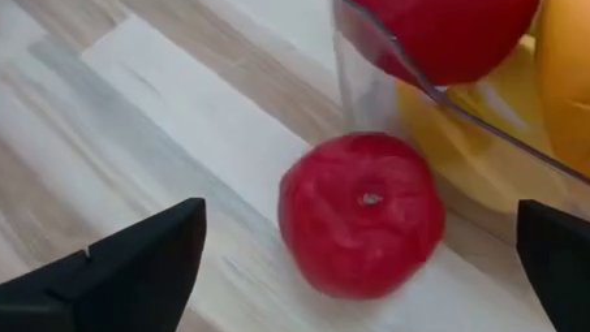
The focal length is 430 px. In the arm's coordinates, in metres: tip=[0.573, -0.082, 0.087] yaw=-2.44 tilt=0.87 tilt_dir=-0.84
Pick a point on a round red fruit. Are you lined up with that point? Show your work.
Round red fruit: at (361, 214)
Spot straight below the gripper: (356, 259)
Gap right in the image ≈ 0.002 m
Gap up in the image ≈ 0.015 m
Image right, in the arm's axes = (cos(yaw), sin(yaw)) = (cos(-2.44), sin(-2.44)) = (-0.764, -0.645)
Image up, in the arm's axes = (-sin(yaw), cos(yaw)) = (0.645, -0.764)
Move = gap right × image right + gap up × image up = 0.002 × (-0.764, -0.645) + 0.015 × (0.645, -0.764) = (0.008, -0.013) m
Target = tip + move = (0.573, -0.082) + (0.008, -0.013) = (0.581, -0.095) m
Distance to move = √(0.008² + (-0.013)²) = 0.015 m
Lined up (within 0.02 m)? 0.015 < 0.02, so yes
